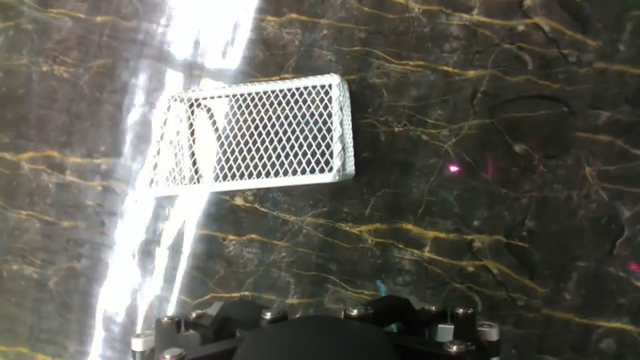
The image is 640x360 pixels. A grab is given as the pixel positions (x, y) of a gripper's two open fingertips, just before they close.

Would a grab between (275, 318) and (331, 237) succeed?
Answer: No

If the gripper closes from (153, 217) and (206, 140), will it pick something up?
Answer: Yes

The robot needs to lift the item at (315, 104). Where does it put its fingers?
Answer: [[260, 66], [270, 202]]

